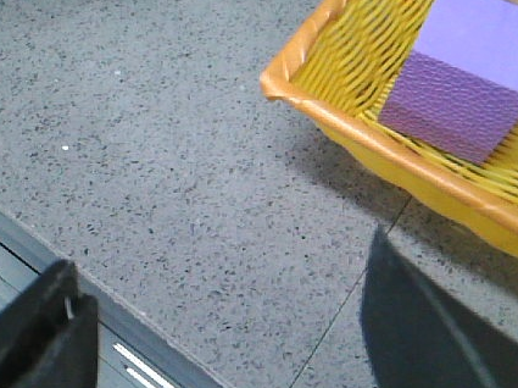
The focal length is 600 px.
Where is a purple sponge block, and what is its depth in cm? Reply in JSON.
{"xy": [467, 82], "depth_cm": 28.9}
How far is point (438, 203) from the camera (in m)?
0.280
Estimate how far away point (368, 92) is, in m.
0.348
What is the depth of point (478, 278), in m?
0.304
